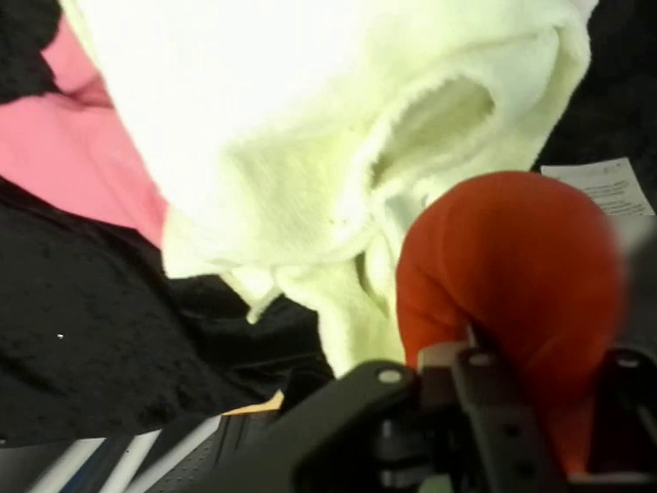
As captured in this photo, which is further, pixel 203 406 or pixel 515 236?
pixel 203 406

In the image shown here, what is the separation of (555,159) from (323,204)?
15.1 centimetres

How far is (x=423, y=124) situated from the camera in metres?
0.200

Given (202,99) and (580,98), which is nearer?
(202,99)

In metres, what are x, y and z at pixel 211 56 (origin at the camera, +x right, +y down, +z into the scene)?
(-0.034, -0.056, 0.194)

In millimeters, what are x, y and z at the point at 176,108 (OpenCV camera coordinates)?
(-45, -42, 200)

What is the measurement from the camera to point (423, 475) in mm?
121

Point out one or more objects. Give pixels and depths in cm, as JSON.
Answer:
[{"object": "plush", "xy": [509, 253], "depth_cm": 13.9}]

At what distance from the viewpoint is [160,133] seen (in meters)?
0.203

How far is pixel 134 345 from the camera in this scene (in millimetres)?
450

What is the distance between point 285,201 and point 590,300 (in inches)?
4.43

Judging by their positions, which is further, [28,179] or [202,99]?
[28,179]

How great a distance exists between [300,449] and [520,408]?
3.6 cm

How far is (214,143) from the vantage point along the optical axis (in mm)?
199

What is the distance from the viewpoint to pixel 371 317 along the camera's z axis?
0.257 metres

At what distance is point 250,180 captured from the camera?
0.677 ft

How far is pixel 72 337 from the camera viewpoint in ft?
1.507

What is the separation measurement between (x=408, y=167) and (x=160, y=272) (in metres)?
0.243
